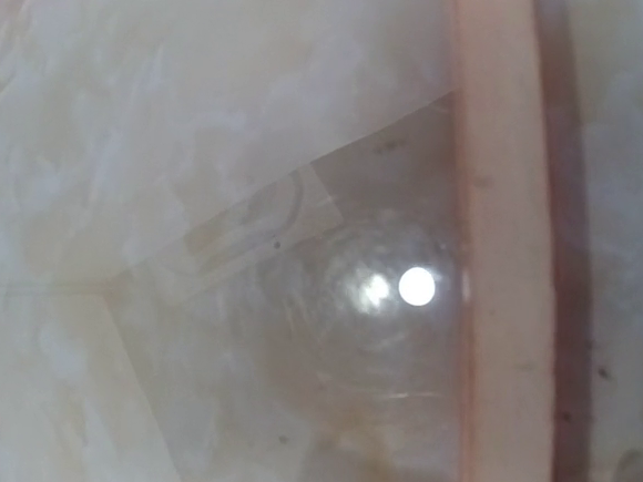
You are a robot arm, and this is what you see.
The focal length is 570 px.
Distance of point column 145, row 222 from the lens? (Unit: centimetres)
16.3 cm
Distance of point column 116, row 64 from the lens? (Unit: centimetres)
17.4 cm
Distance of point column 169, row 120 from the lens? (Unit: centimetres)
16.2 cm
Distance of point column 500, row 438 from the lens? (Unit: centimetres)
11.3 cm
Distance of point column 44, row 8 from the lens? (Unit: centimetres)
19.4 cm
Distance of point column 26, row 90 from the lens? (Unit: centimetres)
19.3 cm
